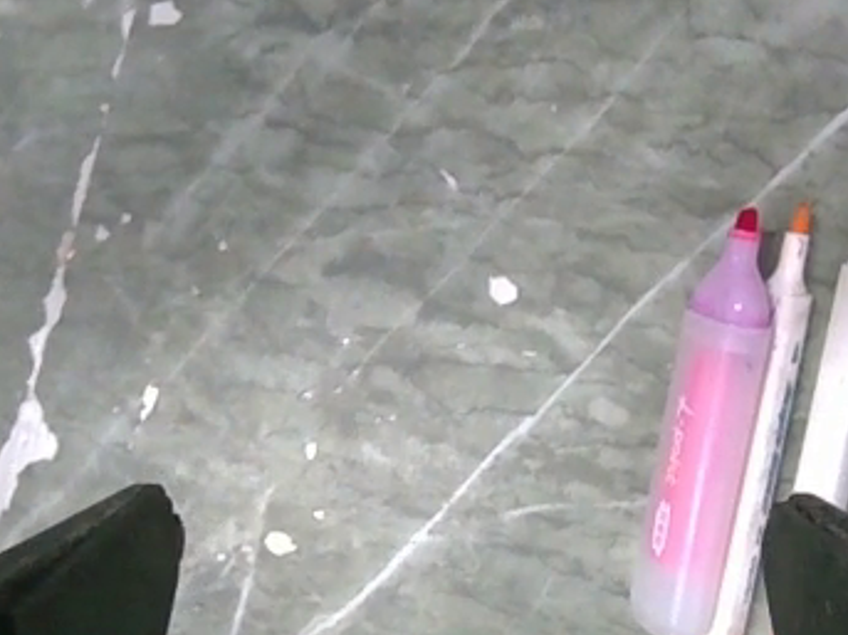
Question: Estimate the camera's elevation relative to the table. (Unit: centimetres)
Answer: 25.9

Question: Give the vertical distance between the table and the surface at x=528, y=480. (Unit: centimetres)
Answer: 0.0

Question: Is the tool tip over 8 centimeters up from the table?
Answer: yes

